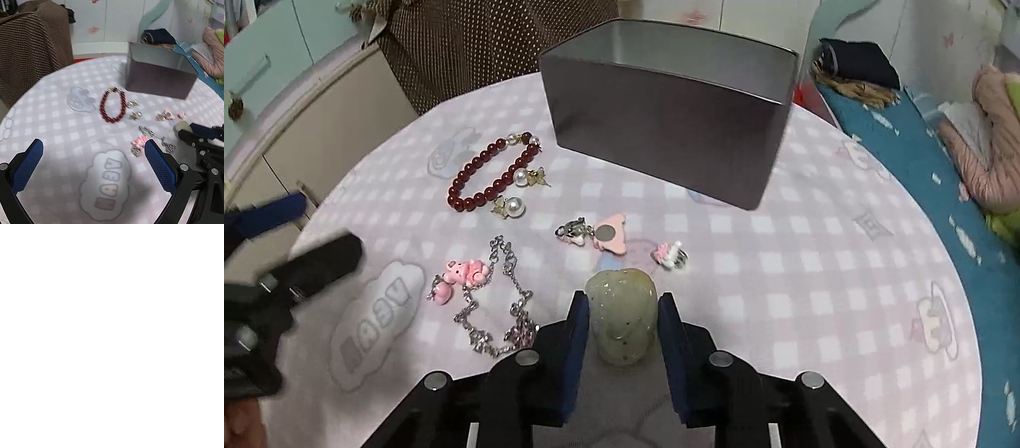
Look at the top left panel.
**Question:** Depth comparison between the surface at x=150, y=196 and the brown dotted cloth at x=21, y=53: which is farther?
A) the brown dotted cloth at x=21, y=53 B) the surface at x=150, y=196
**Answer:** A

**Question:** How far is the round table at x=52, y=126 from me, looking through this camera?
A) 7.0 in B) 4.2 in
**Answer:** A

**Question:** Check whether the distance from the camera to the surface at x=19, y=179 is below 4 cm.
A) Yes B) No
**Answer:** B

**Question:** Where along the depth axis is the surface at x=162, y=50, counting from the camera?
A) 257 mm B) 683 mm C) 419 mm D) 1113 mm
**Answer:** A

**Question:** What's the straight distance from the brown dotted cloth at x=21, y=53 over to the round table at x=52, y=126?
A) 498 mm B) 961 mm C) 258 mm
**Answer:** A

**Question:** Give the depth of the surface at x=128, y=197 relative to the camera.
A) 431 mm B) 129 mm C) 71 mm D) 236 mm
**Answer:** B

